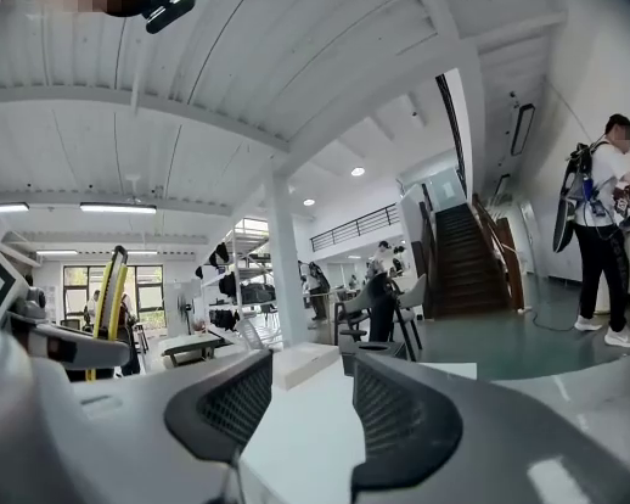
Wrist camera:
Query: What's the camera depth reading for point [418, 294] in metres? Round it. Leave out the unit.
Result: 1.4
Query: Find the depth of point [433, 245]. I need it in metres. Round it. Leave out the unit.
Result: 4.0
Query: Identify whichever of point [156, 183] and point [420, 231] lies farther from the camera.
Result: point [420, 231]
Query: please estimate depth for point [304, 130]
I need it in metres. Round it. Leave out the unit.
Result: 1.9
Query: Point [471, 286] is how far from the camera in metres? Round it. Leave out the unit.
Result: 2.6
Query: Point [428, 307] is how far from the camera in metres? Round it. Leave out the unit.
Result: 2.7
